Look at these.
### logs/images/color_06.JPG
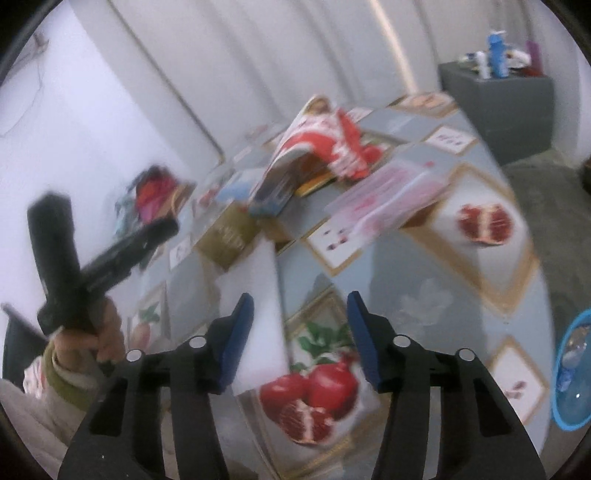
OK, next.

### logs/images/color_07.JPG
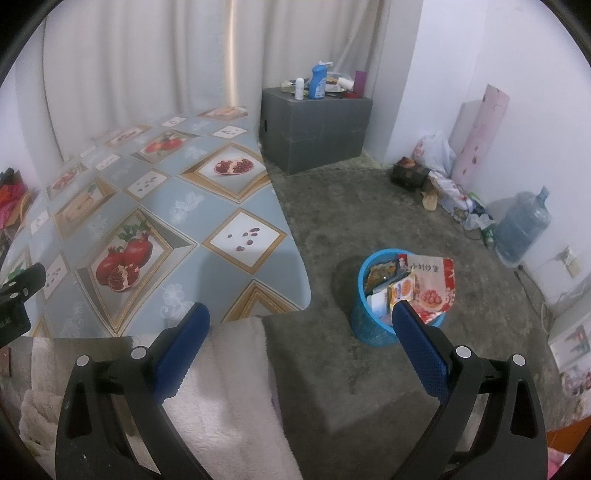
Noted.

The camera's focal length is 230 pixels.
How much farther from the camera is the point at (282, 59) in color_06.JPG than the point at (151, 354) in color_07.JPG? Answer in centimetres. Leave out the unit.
71

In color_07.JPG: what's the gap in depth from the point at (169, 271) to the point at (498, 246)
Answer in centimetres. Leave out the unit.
64

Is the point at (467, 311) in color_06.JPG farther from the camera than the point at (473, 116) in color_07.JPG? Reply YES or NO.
NO.

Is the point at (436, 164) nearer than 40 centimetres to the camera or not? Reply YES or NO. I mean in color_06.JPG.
YES.

